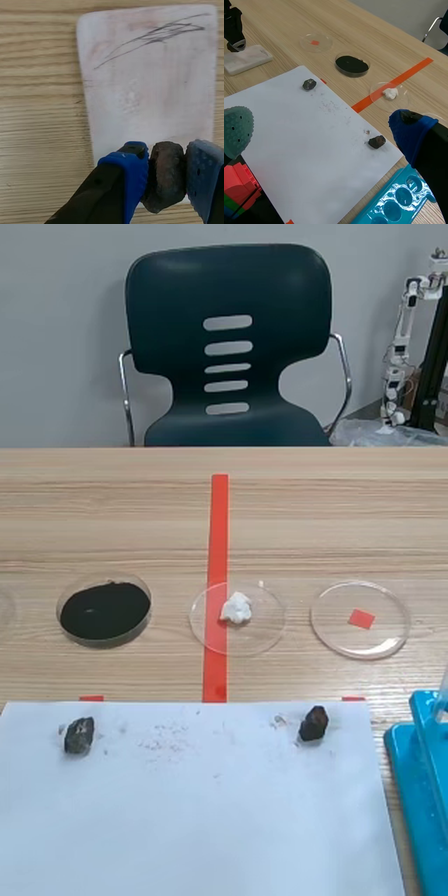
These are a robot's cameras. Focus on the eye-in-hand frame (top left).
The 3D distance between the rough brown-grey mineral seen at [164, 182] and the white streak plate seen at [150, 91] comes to 4.1 cm.
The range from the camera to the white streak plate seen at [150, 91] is 12.1 cm.
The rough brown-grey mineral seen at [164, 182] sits 12.7 cm from the camera.
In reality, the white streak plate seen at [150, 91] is 5.7 cm wide.
